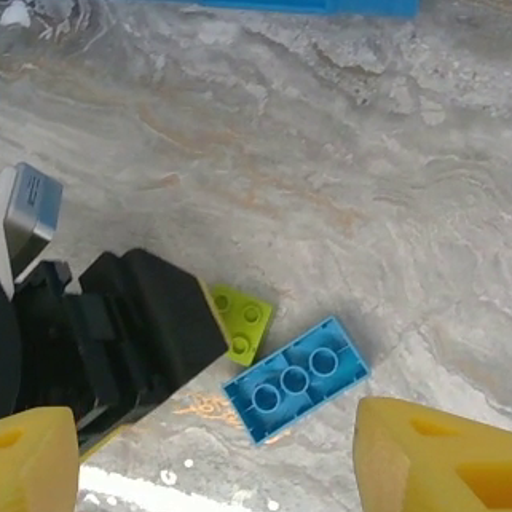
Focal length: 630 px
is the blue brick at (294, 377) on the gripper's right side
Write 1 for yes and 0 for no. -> 1
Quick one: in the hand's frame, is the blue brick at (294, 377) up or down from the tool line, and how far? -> 13.3 cm down
